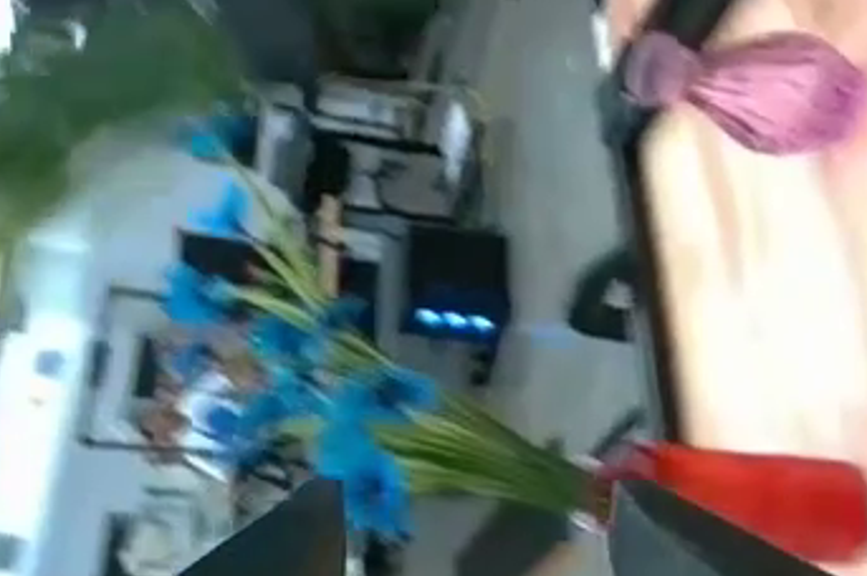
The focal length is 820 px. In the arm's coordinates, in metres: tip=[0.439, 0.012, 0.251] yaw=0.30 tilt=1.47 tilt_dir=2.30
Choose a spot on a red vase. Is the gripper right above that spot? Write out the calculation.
Red vase: at (736, 496)
Going straight down, the gripper lands: right of the image
Error right in the image: about -0.171 m
Error up in the image: about 0.159 m
Image right, in the arm's axes = (cos(yaw), sin(yaw)) = (cos(0.30), sin(0.30)) = (0.955, 0.296)
Image up, in the arm's axes = (-sin(yaw), cos(yaw)) = (-0.296, 0.955)
Move = error right * image right + error up * image up = -0.171 * (0.955, 0.296) + 0.159 * (-0.296, 0.955) = (-0.210, 0.101) m
Target = tip + move = (0.439, 0.012) + (-0.210, 0.101) = (0.229, 0.113) m
Distance to move = sqrt((-0.210)^2 + 0.101^2) = 0.233 m
Lined up (within 0.02 m)? 0.233 >= 0.02, so no
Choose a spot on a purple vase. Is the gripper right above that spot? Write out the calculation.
Purple vase: at (749, 87)
Going straight down, the gripper lands: right of the image
Error right in the image: about -0.055 m
Error up in the image: about 0.325 m
Image right, in the arm's axes = (cos(yaw), sin(yaw)) = (cos(0.30), sin(0.30)) = (0.955, 0.296)
Image up, in the arm's axes = (-sin(yaw), cos(yaw)) = (-0.296, 0.955)
Move = error right * image right + error up * image up = -0.055 * (0.955, 0.296) + 0.325 * (-0.296, 0.955) = (-0.149, 0.294) m
Target = tip + move = (0.439, 0.012) + (-0.149, 0.294) = (0.290, 0.306) m
Distance to move = sqrt((-0.149)^2 + 0.294^2) = 0.330 m
Lined up (within 0.02 m)? 0.330 >= 0.02, so no
